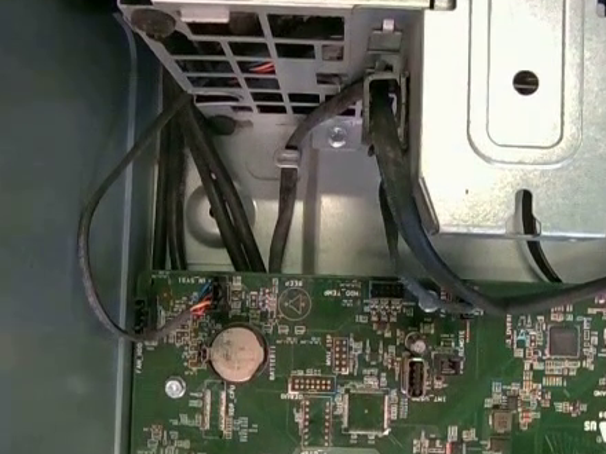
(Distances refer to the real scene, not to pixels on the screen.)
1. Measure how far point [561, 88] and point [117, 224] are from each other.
14.8 cm
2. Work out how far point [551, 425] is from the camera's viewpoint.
19.4 cm
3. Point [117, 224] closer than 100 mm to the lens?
No
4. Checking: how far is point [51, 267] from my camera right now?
15.4 cm
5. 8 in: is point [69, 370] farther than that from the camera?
No
